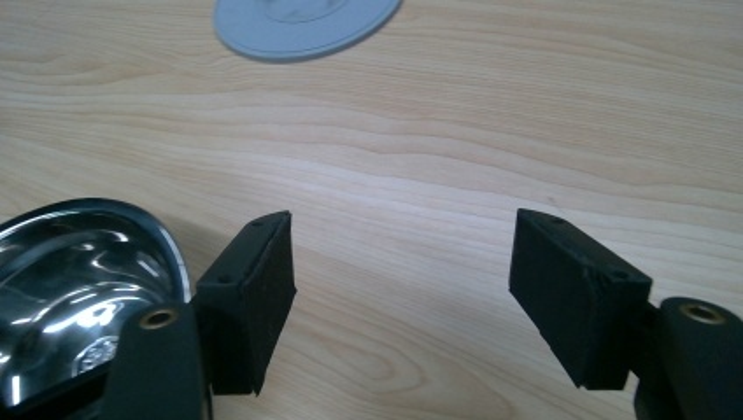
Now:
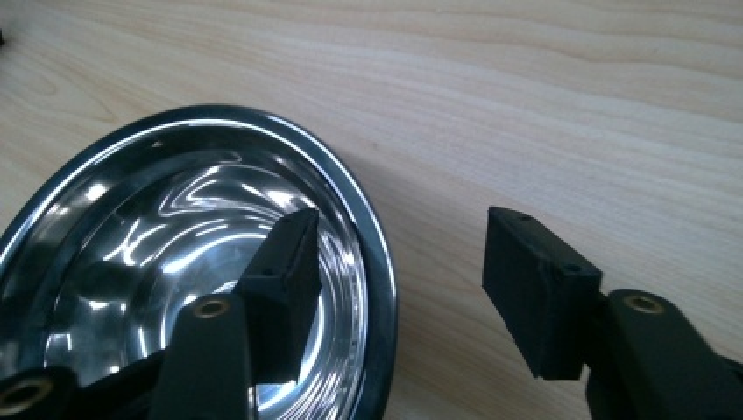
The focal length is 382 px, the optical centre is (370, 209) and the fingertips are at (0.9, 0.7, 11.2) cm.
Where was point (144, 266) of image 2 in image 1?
[24, 328]
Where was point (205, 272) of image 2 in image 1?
[82, 332]
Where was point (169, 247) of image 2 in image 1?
[48, 312]
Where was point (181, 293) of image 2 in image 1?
[60, 351]
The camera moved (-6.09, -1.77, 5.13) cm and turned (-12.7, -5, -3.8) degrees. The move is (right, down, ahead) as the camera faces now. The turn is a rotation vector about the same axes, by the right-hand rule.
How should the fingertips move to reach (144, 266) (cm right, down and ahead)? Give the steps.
In image 1: (24, 328)
Lens distortion: small
Without the rotation = (24, 328) rotated by (12.7, 5, 3.8) degrees = (87, 215)
Parallax in x = 87 - 144 = -57 px
Pixels from centre = 87 - 370 = -283 px
Depth = (focal length × move right - pixels from centre × move ahead) / parallax = (382 × (-6.09) - (-283) × 5.13) / (-57) = (-2326.38 - (-1451.79)) / (-57) = -874.59 / (-57) = 15.3 cm
Right of the camera = (x - centre x) × depth / focal length = (144 - 370) × 15.3 / 382 = -9.1 cm
Down from the camera = (y - centre y) × depth / focal length = (266 - 209) × 15.3 / 382 = 2.3 cm
From the fingertips = (right, down, depth) - fingertips = (-9.1, 2.3, 15.3) - (0.9, 0.7, 11.2) = (-10.0, 1.6, 4.1) cm
Between the fingers? no
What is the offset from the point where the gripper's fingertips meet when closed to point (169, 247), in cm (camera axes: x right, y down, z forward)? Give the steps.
In image 1: (48, 312)
Lens distortion: small
Without the rotation = (48, 312) rotated by (12.7, 5, 3.8) degrees = (106, 203)
Parallax in x = 106 - 169 = -63 px
Pixels from centre = 106 - 370 = -264 px
Depth = (focal length × move right - pixels from centre × move ahead) / parallax = (382 × (-6.09) - (-264) × 5.13) / (-63) = (-2326.38 - (-1354.32)) / (-63) = -972.06 / (-63) = 15.4 cm
Right of the camera = (x - centre x) × depth / focal length = (169 - 370) × 15.4 / 382 = -8.1 cm
Down from the camera = (y - centre y) × depth / focal length = (247 - 209) × 15.4 / 382 = 1.5 cm
From the fingertips = (right, down, depth) - fingertips = (-8.1, 1.5, 15.4) - (0.9, 0.7, 11.2) = (-9.0, 0.8, 4.2) cm
Between the fingers? no
